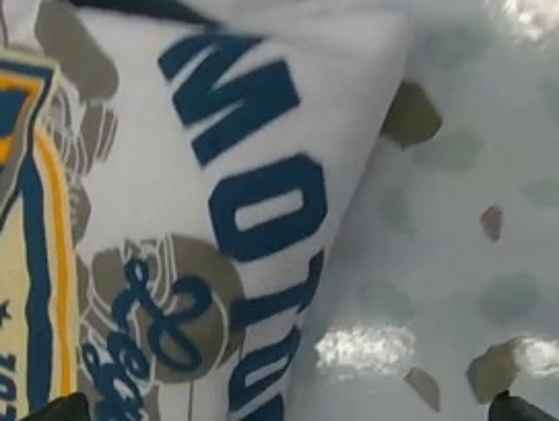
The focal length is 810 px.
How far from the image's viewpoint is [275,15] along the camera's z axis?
0.702ft

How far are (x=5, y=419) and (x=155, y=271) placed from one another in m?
0.073

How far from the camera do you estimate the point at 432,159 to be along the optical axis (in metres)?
0.204

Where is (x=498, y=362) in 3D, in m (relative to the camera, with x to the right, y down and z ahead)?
(0.057, 0.039, 0.205)

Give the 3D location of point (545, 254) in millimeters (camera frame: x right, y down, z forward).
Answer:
(65, 11, 197)

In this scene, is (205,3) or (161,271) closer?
(161,271)

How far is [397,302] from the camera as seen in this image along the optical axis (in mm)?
214

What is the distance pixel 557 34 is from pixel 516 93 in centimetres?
1.6

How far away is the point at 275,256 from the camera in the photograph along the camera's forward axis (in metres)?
0.187

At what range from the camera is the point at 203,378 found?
0.631 ft

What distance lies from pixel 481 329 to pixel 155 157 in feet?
0.302

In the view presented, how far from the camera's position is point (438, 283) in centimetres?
20.8

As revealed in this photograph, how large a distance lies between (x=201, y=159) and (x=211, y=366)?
4.9 cm

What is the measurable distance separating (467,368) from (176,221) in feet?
0.279

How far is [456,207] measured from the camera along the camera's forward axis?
0.204 metres

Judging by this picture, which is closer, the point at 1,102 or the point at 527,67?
the point at 527,67

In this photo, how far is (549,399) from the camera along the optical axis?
0.663ft

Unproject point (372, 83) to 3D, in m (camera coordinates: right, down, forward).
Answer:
(0.021, -0.028, 0.188)

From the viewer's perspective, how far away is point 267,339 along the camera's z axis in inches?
7.77

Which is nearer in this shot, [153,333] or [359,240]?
[153,333]

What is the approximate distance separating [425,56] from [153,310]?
3.51 inches
